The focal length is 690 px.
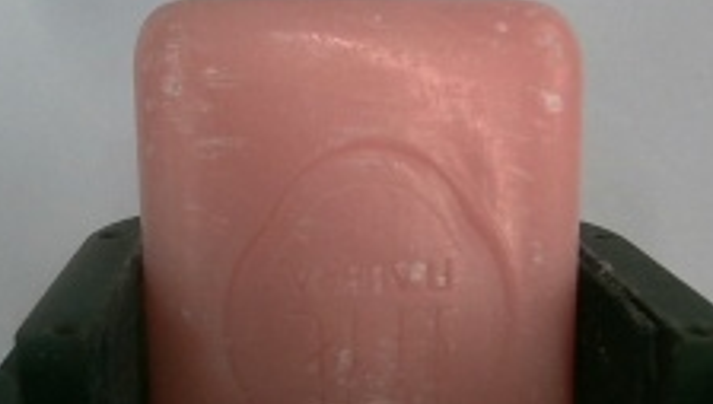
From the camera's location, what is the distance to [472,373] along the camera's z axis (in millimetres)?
84

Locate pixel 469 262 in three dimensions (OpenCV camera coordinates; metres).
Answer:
(0.013, 0.007, 0.083)

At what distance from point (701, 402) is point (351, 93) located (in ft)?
0.165

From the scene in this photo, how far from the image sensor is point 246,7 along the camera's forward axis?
0.081 meters

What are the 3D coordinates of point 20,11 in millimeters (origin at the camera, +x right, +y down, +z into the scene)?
(-77, -44, 154)

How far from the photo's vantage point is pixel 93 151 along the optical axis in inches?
6.13

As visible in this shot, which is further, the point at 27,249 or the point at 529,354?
the point at 27,249

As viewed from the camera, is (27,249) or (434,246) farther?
(27,249)

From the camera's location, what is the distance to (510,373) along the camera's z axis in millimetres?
86

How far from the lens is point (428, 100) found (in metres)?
0.081

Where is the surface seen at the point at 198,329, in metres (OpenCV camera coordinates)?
(-0.019, 0.015, 0.081)

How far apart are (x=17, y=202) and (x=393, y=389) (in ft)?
0.363

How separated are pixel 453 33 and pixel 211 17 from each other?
2.8cm

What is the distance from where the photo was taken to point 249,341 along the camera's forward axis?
3.20 inches

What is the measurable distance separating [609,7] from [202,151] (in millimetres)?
130

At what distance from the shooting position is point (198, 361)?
3.22 inches

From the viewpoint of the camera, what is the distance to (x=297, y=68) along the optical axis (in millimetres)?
80

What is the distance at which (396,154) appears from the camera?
0.265ft

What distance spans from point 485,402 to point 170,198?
0.149 feet

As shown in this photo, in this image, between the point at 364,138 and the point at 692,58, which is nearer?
the point at 364,138

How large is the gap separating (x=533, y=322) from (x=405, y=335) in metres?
0.016
